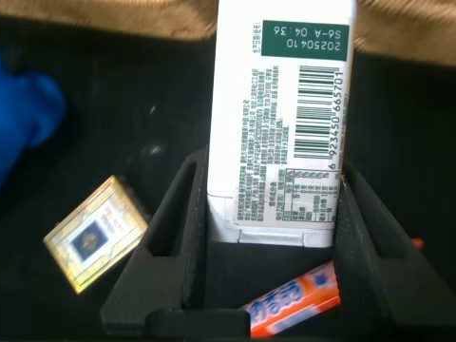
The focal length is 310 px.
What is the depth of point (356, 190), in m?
0.12
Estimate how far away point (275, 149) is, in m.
0.11
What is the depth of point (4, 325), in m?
0.32
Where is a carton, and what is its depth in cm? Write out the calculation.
Position in the image: (282, 114)
Edges: (212, 115), (343, 124)
Apparent span = sqrt((343 - 212)^2 + (124 - 115)^2) = 131 px
Physical span ≈ 4.7 cm
Distance from the camera = focal length * physical span / apparent span = 310 * 4.7 / 131 = 11.1 cm
